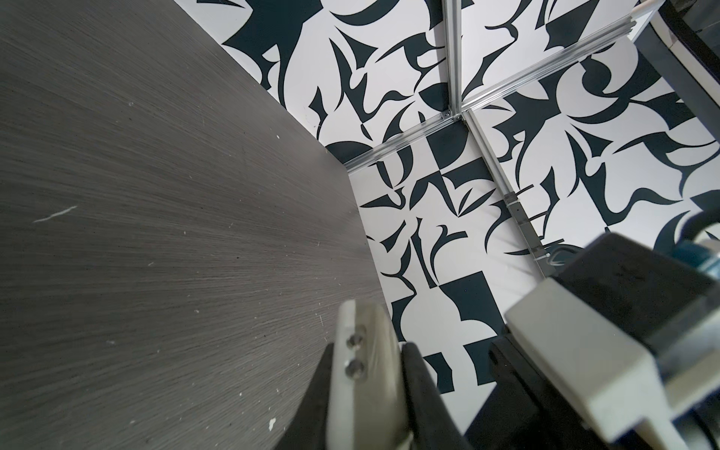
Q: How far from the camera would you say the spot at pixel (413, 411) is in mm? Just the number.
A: 63
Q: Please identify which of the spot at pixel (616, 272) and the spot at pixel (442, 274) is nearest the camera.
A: spot at pixel (616, 272)
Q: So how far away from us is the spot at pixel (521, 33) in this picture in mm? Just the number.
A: 659
